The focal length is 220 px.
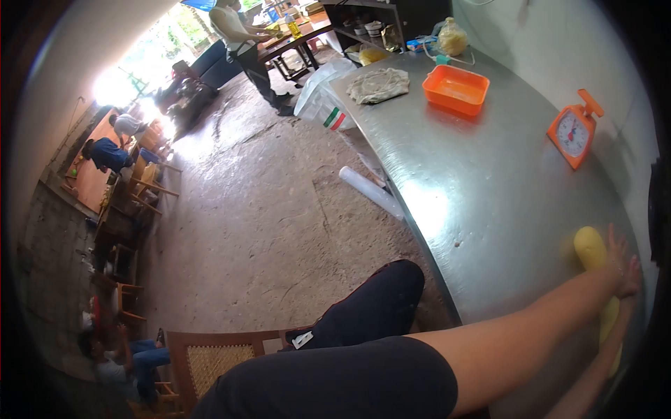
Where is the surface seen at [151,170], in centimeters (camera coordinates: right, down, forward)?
(-254.2, -54.8, 209.6)

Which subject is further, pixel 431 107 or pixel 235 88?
pixel 235 88

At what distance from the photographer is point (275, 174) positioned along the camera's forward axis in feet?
5.366

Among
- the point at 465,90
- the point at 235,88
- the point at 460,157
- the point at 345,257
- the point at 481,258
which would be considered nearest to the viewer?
the point at 481,258

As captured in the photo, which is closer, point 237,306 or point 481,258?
point 481,258

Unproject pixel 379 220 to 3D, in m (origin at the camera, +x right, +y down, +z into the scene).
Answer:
(0.250, 0.059, 1.215)

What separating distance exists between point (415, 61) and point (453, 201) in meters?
0.556

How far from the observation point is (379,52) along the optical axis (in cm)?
102.7

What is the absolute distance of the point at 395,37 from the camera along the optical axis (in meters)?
0.701

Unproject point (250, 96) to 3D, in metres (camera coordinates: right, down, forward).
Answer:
(-1.245, -1.666, 2.638)

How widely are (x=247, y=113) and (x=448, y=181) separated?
2.719 metres

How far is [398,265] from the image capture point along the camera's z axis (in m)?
0.599

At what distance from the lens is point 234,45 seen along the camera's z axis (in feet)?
4.245

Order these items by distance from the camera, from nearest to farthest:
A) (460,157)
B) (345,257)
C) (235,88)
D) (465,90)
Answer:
(460,157) < (465,90) < (345,257) < (235,88)

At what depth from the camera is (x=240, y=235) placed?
1489 mm

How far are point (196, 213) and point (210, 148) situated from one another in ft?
3.333

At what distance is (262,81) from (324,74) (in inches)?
48.32

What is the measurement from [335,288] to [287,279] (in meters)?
0.308

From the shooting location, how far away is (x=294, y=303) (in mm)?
1137

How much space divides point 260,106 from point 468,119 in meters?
2.553

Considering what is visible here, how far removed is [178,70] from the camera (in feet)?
7.830

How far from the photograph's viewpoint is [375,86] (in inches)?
20.79

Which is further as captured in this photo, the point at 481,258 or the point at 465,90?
the point at 465,90
